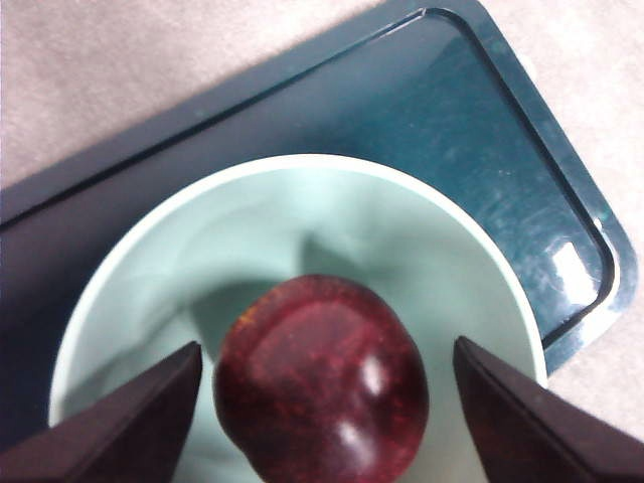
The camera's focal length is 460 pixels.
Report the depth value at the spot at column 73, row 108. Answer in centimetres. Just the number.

16.5

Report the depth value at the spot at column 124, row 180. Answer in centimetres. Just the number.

16.4

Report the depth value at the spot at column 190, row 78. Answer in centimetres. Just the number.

17.6

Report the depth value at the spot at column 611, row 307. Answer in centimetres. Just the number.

19.3

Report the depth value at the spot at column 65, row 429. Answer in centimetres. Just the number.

8.0

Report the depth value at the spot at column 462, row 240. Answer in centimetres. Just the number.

13.2

